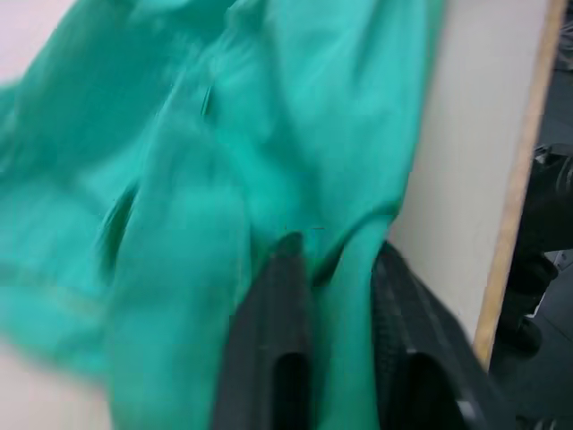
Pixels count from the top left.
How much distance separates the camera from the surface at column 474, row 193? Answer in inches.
5.3 in.
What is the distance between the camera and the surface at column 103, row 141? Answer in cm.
16.9 cm from the camera.
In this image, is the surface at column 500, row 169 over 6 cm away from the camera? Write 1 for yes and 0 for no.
1
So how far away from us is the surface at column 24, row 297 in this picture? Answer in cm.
Maybe 14.0 cm.
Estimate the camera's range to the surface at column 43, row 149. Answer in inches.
Approximately 6.6 in.
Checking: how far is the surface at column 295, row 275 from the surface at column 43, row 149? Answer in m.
~0.160 m
